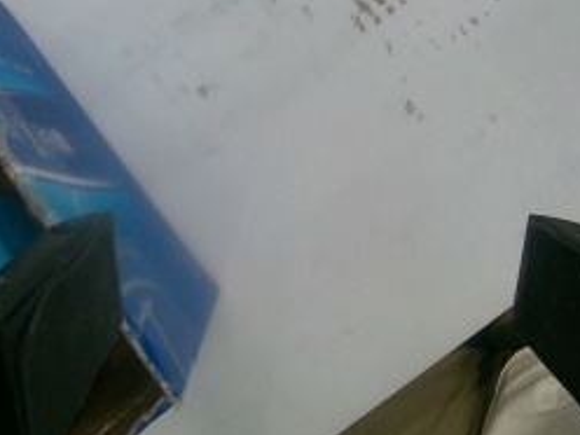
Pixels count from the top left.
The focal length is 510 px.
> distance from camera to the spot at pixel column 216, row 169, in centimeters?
35.1cm.
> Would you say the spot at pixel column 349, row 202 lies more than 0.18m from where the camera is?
Yes.
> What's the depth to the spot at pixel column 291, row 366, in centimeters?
37.1cm.
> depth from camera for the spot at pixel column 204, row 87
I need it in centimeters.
34.5cm.
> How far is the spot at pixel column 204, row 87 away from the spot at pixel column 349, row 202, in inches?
5.1in.
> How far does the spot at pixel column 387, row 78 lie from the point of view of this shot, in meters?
0.356m.
